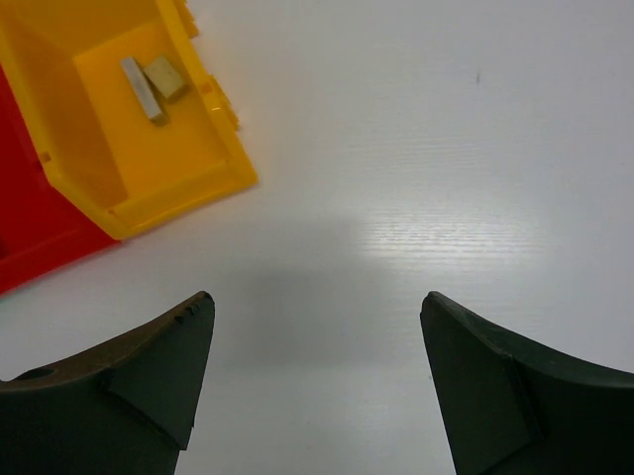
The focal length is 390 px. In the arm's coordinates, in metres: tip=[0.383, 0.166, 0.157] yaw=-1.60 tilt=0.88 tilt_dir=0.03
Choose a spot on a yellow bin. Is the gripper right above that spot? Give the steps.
Yellow bin: pixel (133, 172)
Spot straight below the gripper: (333, 277)
Error right in the picture ≈ -0.171 m
Error up in the picture ≈ 0.089 m
Picture right, in the arm's axes = (cos(yaw), sin(yaw)) = (cos(-1.60), sin(-1.60)) = (-0.029, -1.000)
Picture up, in the arm's axes = (-sin(yaw), cos(yaw)) = (1.000, -0.029)
Move = error right · picture right + error up · picture up = -0.171 · (-0.029, -1.000) + 0.089 · (1.000, -0.029) = (0.094, 0.168) m
Goal = tip + move = (0.383, 0.166) + (0.094, 0.168) = (0.477, 0.334) m
Length of the move = √(0.094² + 0.168²) = 0.193 m
Lined up (within 0.02 m)? 0.193 ≥ 0.02, so no
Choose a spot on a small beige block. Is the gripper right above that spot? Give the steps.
Small beige block: pixel (159, 71)
Spot straight below the gripper: (333, 277)
Error right in the picture ≈ -0.141 m
Error up in the picture ≈ 0.169 m
Picture right, in the arm's axes = (cos(yaw), sin(yaw)) = (cos(-1.60), sin(-1.60)) = (-0.029, -1.000)
Picture up, in the arm's axes = (-sin(yaw), cos(yaw)) = (1.000, -0.029)
Move = error right · picture right + error up · picture up = -0.141 · (-0.029, -1.000) + 0.169 · (1.000, -0.029) = (0.173, 0.136) m
Goal = tip + move = (0.383, 0.166) + (0.173, 0.136) = (0.556, 0.302) m
Length of the move = √(0.173² + 0.136²) = 0.220 m
Lined up (within 0.02 m)? 0.220 ≥ 0.02, so no
